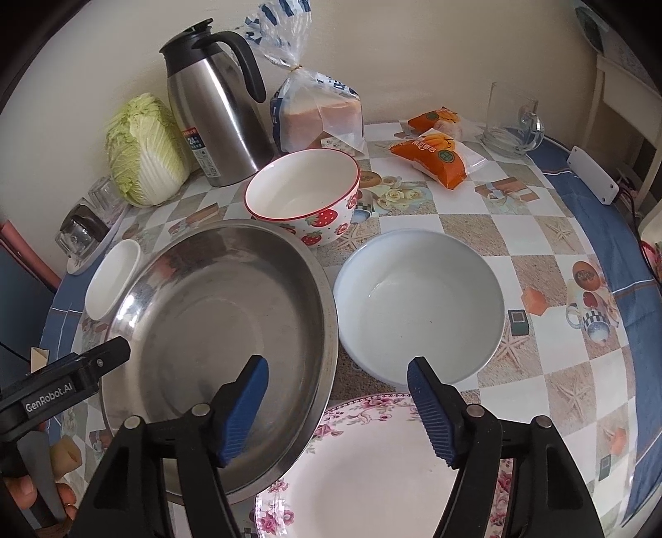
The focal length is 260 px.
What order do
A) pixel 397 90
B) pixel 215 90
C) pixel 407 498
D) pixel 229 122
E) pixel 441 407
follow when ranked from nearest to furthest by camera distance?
pixel 441 407
pixel 407 498
pixel 215 90
pixel 229 122
pixel 397 90

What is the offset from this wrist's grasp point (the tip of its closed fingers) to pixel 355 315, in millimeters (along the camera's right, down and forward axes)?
(13, -20, 45)

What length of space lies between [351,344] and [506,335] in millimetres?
138

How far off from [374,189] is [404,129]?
19.0 cm

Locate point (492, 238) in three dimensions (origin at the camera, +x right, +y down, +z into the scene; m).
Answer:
(0.166, -0.055, 0.227)

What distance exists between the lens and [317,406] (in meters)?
0.121

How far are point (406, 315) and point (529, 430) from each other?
0.135 metres

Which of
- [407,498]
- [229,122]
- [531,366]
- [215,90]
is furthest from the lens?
[229,122]

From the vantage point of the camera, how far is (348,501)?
5.26 inches

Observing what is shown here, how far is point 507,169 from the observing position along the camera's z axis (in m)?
0.282

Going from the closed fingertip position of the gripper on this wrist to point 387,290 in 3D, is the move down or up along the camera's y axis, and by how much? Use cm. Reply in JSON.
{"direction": "up", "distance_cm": 3.7}

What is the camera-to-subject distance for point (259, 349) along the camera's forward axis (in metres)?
0.179

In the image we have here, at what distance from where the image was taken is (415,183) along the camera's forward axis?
28.5 centimetres

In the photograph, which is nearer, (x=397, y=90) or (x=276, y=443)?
(x=276, y=443)

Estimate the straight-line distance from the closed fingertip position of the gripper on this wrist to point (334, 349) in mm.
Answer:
8

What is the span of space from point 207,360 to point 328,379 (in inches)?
4.46

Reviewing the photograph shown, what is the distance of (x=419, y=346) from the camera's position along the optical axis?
0.589ft

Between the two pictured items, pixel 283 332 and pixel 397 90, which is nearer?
pixel 283 332

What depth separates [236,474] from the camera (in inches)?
4.74

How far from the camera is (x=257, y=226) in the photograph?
0.653ft

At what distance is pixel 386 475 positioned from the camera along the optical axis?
0.460ft

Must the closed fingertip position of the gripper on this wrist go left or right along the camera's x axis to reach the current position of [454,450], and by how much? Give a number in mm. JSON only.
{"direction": "right", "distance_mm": 35}

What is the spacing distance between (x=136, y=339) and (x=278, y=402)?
17.1cm

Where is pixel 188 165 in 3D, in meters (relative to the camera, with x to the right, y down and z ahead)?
(-0.275, -0.235, 0.372)

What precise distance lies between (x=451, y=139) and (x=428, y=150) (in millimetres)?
43

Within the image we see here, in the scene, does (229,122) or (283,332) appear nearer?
(283,332)

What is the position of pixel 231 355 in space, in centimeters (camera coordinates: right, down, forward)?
(-8.0, 4.9, 18.0)
